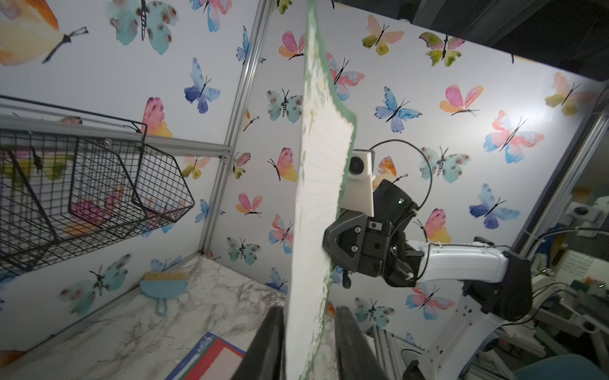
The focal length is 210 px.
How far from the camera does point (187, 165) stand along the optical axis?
640 millimetres

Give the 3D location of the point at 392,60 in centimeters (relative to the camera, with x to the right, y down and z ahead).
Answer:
(27.0, -39.8, 68.0)

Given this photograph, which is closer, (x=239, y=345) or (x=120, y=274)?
(x=239, y=345)

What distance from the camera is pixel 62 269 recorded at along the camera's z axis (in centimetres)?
41.2

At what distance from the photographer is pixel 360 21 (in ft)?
2.23

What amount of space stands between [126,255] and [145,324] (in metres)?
0.17

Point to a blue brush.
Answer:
[163, 285]

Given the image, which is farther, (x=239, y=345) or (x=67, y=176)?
(x=67, y=176)

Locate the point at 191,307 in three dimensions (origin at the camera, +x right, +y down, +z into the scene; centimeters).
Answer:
(-32.6, 29.8, 59.7)

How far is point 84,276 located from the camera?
1.510ft

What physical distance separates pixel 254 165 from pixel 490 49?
2.690ft

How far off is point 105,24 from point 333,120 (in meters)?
0.46

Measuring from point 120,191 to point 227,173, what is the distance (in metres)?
0.39

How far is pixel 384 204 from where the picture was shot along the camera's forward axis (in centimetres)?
31.2

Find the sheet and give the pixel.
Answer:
(319, 198)

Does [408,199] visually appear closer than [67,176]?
Yes

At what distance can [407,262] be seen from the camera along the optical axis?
332 mm

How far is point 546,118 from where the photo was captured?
2.057 feet

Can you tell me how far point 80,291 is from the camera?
0.46 metres
